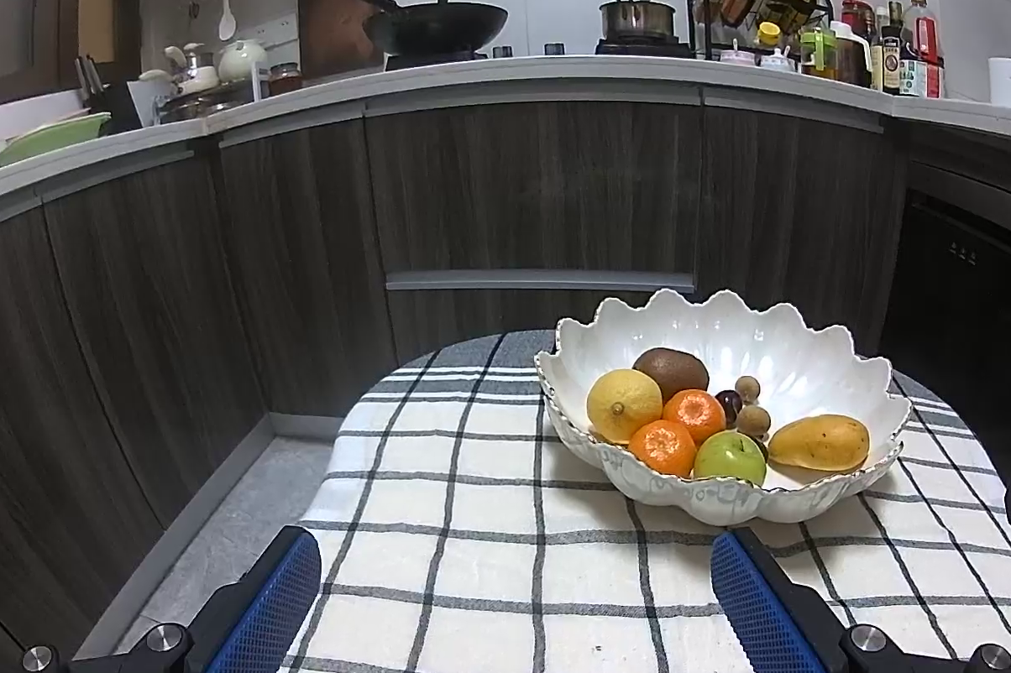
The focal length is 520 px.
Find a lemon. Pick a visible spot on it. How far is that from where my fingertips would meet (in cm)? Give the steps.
Where the fingertips would meet: at (514, 524), depth: about 13.1 cm
Lemon: at (621, 399), depth: about 33.8 cm
Ahead = object depth - fingertip depth = 33.8 - 13.1 = 20.7 cm
Right of the fingertips: about 7.0 cm
Down from the fingertips: about -2.8 cm
Total distance = sqrt(ahead^2 + right^2 + down^2) = sqrt(20.7^2 + 7.0^2 + (-2.8)^2) = 22.0 cm
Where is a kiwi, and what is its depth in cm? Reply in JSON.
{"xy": [678, 369], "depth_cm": 38.2}
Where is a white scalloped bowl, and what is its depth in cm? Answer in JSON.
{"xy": [808, 369], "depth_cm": 41.1}
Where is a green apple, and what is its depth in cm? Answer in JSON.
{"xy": [729, 453], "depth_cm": 29.5}
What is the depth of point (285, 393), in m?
1.156
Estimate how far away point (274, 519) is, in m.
0.996
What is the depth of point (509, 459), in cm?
38.5
